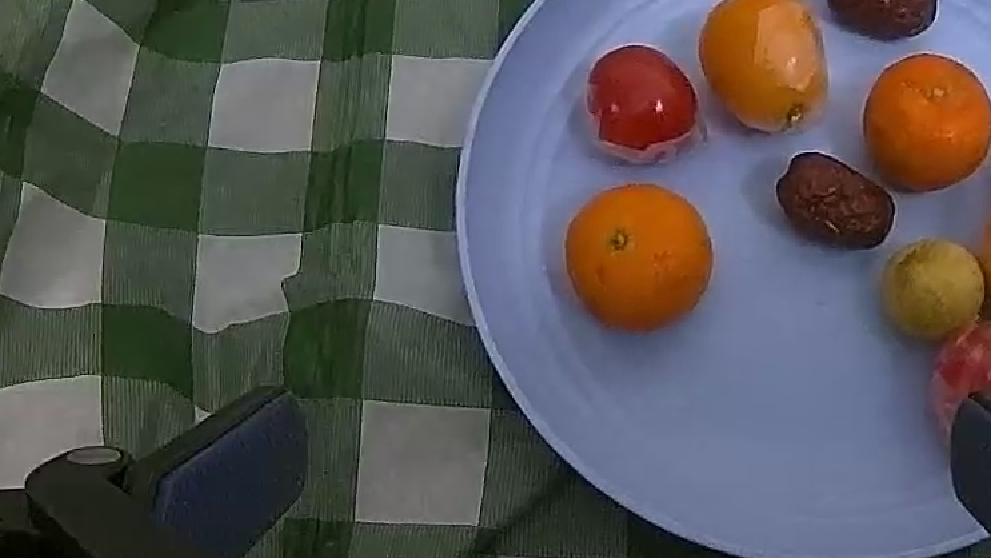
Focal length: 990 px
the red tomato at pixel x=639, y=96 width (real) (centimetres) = 3
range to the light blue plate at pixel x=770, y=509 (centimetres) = 23
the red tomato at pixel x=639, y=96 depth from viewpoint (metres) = 0.27
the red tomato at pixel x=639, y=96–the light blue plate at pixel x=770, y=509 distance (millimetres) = 115
